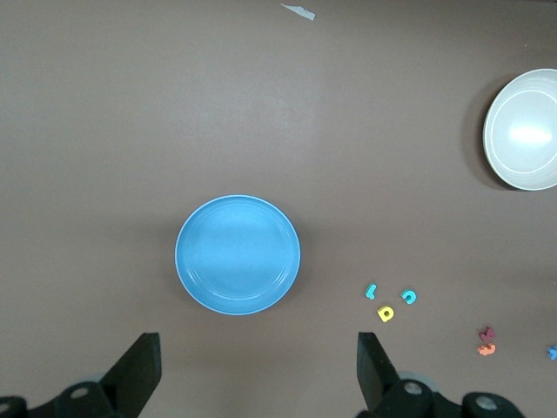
Query: With a tolerance of 5 centimeters, is the gripper pointed at the blue plate @ (237, 244)? Yes or no?
Result: No.
Query: Forward gap along the approach axis between gripper tips and the blue plate @ (237, 244)? [cm] A rough figure will do.
Result: 39
